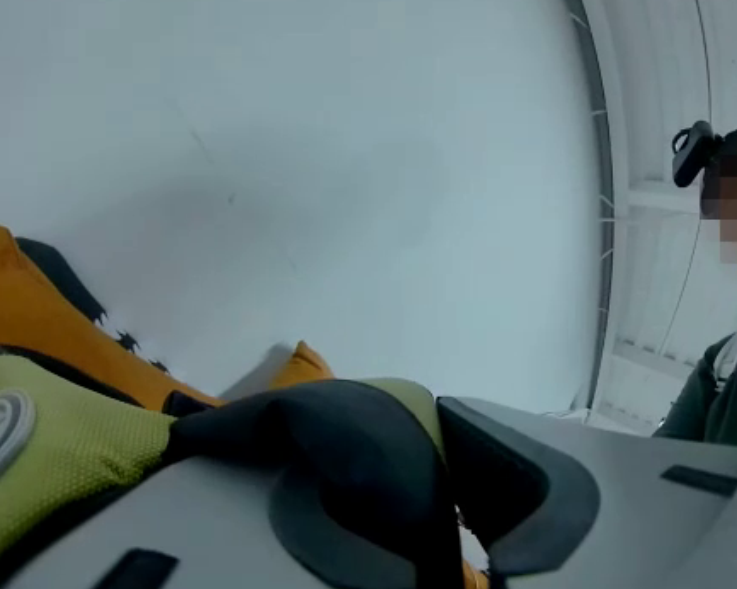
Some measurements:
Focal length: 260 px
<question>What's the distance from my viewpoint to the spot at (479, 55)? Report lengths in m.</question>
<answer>Roughly 0.499 m.</answer>
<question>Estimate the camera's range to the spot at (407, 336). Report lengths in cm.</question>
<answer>Approximately 64.6 cm.</answer>
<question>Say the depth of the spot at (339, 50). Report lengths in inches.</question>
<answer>14.4 in or so.</answer>
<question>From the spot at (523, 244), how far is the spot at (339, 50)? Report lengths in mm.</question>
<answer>818 mm</answer>
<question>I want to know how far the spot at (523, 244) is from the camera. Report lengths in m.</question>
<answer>Maybe 0.808 m.</answer>
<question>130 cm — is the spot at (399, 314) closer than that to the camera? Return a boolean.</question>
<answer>True</answer>
